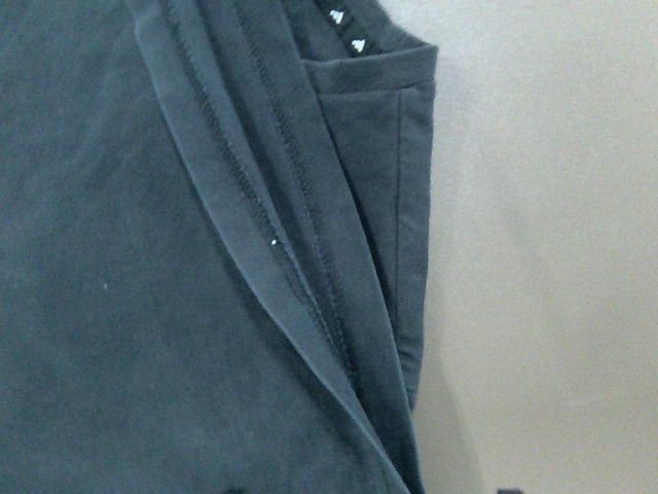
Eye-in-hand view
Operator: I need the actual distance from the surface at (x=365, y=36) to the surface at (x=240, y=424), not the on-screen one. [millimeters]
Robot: Somewhere around 177 millimeters.
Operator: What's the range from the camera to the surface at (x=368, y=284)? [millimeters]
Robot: About 193 millimeters.
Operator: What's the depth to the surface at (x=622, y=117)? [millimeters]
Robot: Maybe 210 millimeters.
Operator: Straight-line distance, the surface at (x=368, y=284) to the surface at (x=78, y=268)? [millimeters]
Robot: Approximately 127 millimeters.
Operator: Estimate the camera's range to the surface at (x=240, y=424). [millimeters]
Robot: I'd say 192 millimeters.
